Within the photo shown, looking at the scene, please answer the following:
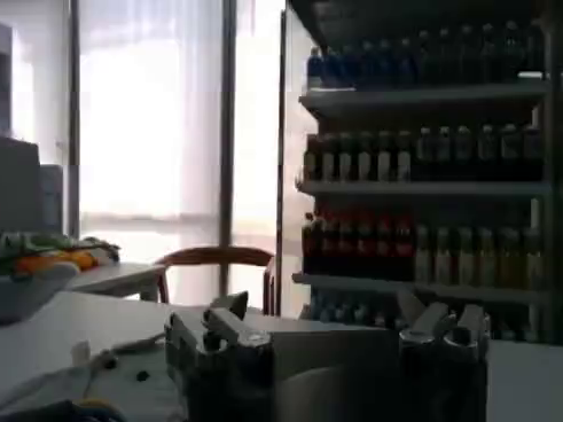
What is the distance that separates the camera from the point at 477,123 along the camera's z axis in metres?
1.441

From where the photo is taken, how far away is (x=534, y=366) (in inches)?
19.55

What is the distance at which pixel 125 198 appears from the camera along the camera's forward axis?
2.635 m

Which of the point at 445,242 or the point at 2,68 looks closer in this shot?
the point at 445,242

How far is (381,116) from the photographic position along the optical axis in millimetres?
1541

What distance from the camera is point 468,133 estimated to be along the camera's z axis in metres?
1.304

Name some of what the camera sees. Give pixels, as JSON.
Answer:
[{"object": "pale cloth", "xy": [64, 383]}]

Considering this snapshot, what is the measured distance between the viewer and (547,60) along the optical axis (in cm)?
121.9

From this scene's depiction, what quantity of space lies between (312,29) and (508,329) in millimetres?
1410

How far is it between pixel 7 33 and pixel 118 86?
1069 mm

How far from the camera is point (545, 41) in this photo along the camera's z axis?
122.2cm

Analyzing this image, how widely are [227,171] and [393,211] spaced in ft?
3.577

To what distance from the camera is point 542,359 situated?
518mm

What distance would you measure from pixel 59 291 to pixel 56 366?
0.472 metres

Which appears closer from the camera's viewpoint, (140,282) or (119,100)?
(140,282)

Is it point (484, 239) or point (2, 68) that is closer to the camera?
point (484, 239)

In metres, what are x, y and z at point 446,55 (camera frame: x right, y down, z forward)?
(0.605, -0.569, 1.347)

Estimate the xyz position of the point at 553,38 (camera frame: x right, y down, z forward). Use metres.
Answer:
(0.916, -0.582, 1.203)
